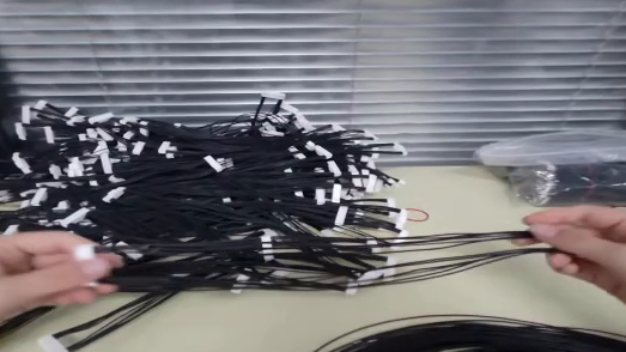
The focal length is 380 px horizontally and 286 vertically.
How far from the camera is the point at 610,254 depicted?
0.737 ft

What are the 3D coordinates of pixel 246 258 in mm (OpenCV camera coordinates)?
(-66, 107, 356)

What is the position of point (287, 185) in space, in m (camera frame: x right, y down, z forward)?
(-0.031, 0.017, 0.438)

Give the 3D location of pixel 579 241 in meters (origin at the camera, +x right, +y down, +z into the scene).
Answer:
(0.164, 0.055, 0.240)

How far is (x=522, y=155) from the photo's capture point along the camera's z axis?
0.51 meters

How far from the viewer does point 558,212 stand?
27.3 cm

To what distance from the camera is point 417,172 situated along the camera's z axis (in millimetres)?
586

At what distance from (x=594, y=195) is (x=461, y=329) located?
32.8 cm

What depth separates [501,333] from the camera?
0.914ft

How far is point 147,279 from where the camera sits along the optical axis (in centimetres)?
32.0

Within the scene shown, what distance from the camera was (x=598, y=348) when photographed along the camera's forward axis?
10.58 inches

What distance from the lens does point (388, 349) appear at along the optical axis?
10.14 inches

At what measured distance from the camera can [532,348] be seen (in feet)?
0.87
